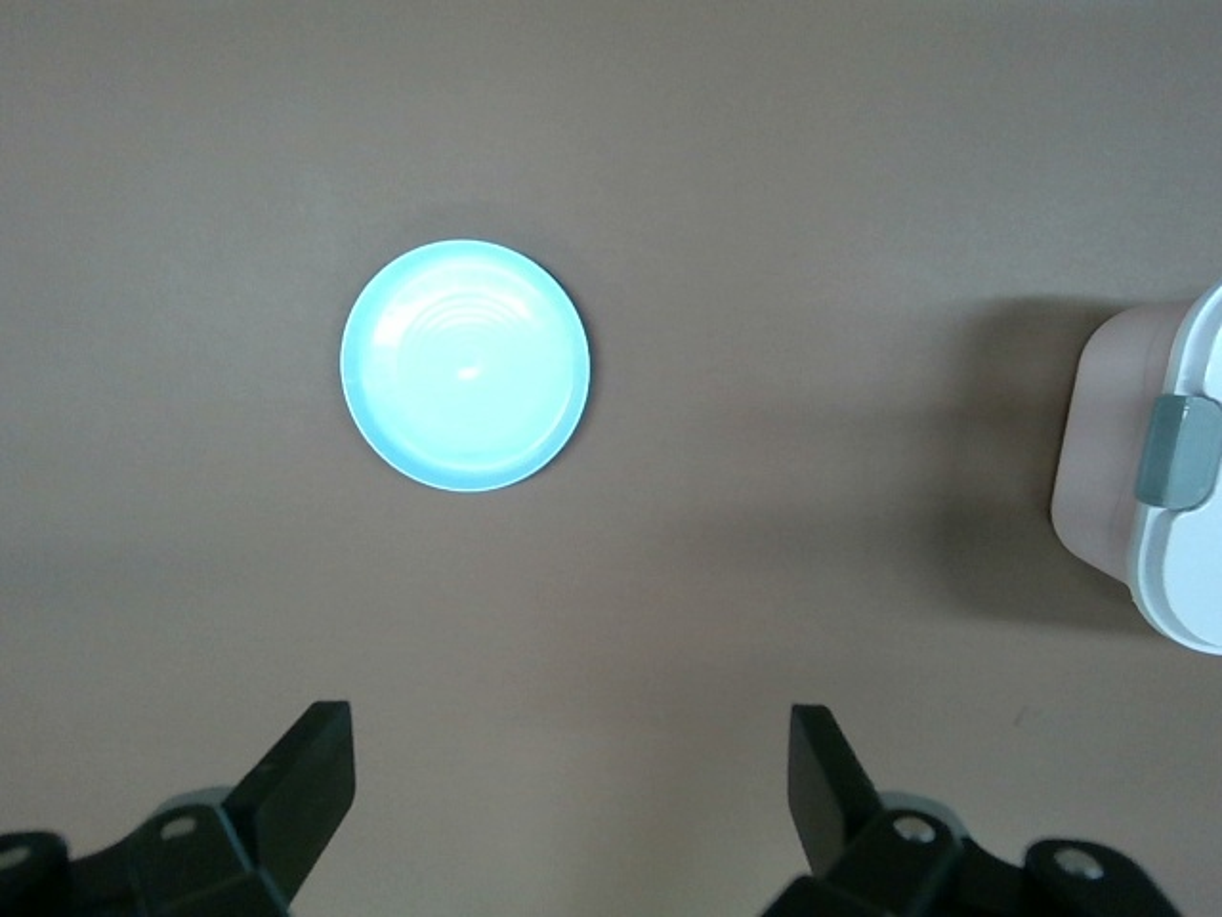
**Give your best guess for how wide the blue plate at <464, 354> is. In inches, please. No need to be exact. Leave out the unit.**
7

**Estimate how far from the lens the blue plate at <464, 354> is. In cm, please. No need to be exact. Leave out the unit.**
56

